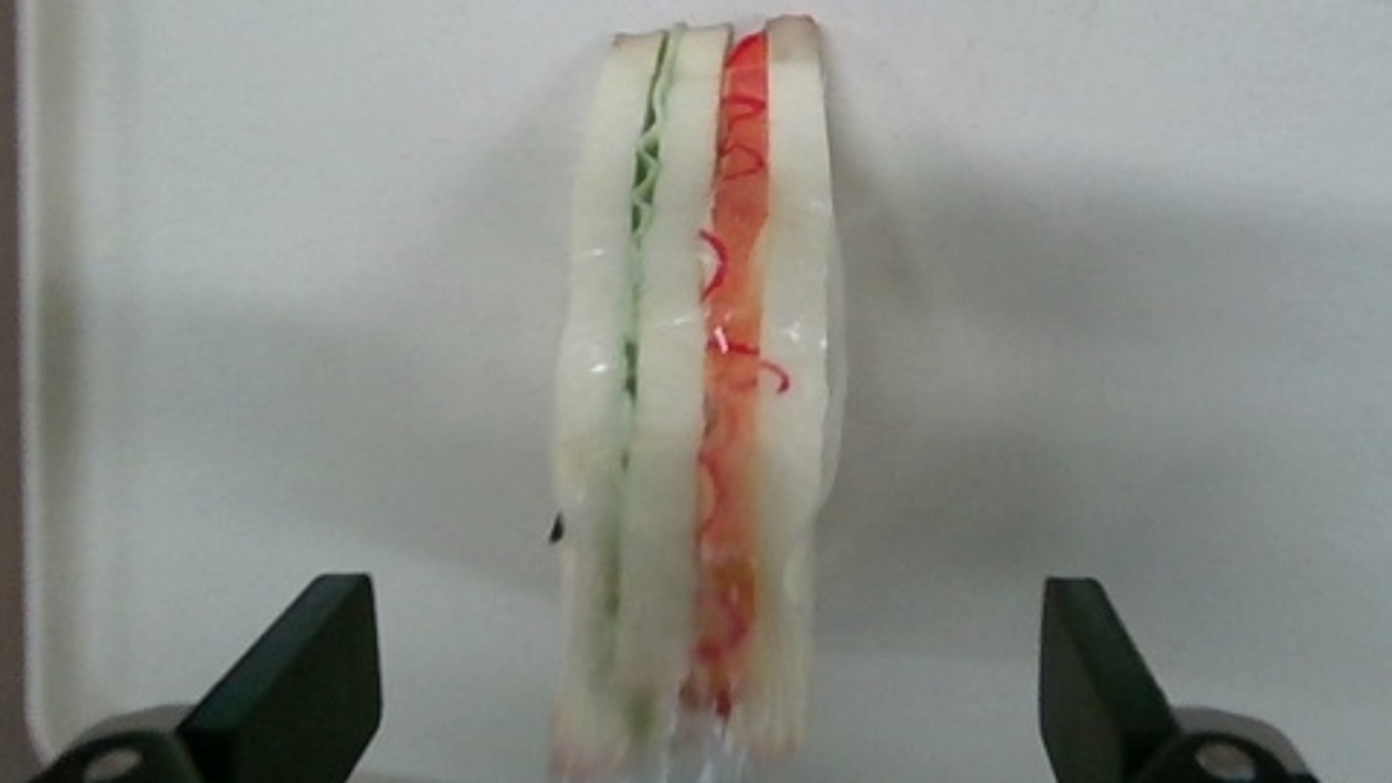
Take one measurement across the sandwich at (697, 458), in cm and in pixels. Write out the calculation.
Actual span: about 13.8 cm
Endpoints: (697, 30), (697, 740)
Apparent span = 740 - 30 = 710 px
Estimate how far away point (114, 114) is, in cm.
25.9
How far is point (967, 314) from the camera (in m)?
0.266
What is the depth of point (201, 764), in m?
0.112
